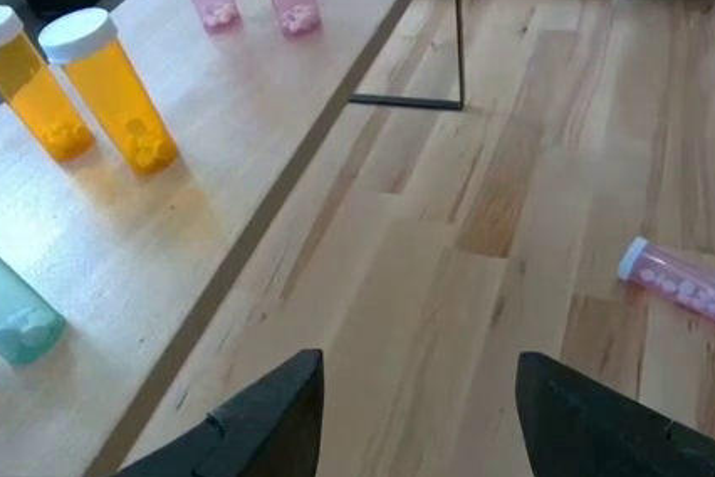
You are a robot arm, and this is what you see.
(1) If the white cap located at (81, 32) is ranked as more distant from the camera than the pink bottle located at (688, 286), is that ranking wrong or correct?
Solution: Wrong.
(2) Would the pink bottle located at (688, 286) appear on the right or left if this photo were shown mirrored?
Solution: Left.
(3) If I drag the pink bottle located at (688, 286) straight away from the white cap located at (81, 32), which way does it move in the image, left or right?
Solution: Right.
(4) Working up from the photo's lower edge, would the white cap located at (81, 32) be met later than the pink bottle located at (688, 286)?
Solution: Yes.
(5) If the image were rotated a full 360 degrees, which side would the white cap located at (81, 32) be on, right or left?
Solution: Left.
